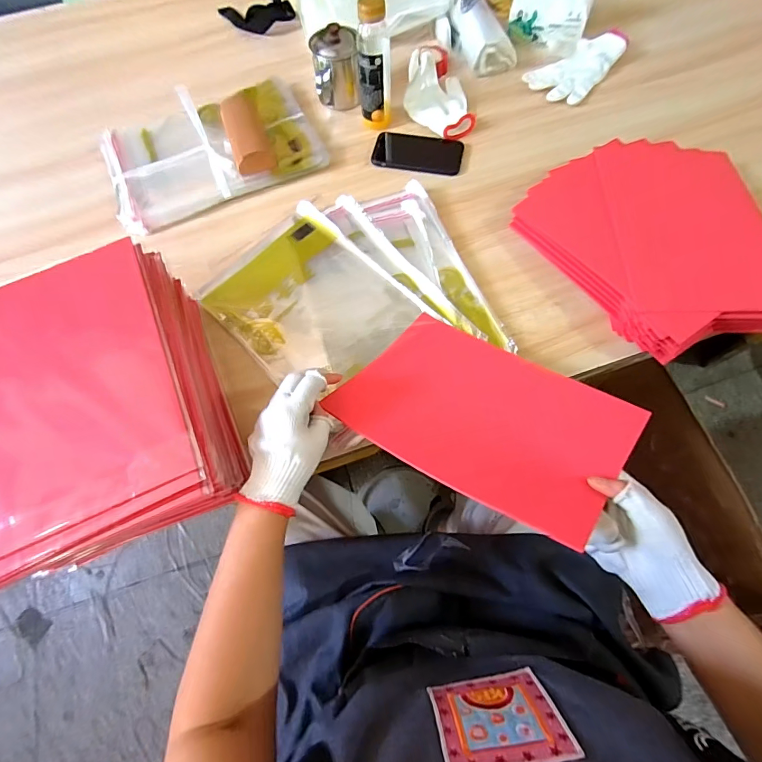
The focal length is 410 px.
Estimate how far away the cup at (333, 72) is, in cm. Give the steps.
Edge pixels: (332, 23), (337, 110)
Actual size ≈ 15.4 cm
Apparent size = √((337 - 332)² + (110 - 23)²) = 87 px
Depth = focal length × actual size / apparent size = 410 × 15.4 / 87 = 72.6 cm
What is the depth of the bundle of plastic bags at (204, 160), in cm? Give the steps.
Edge pixels: (110, 182), (301, 108)
Actual size ≈ 35.1 cm
Apparent size = √((301 - 110)² + (182 - 108)²) = 205 px
Depth = focal length × actual size / apparent size = 410 × 35.1 / 205 = 70.2 cm
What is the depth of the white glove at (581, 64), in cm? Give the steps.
Edge pixels: (533, 90), (624, 36)
Actual size ≈ 19.6 cm
Apparent size = √((624 - 533)² + (90 - 36)²) = 106 px
Depth = focal length × actual size / apparent size = 410 × 19.6 / 106 = 75.8 cm
